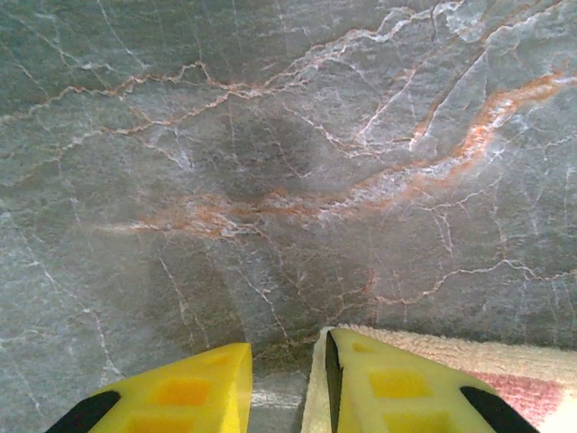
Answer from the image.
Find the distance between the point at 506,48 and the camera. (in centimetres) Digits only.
8.9
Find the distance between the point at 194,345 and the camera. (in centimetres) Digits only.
9.3
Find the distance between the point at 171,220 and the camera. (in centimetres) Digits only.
8.8
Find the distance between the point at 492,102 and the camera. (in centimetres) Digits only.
9.1
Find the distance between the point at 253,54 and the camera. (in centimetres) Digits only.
8.4
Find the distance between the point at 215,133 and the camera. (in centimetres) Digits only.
8.5
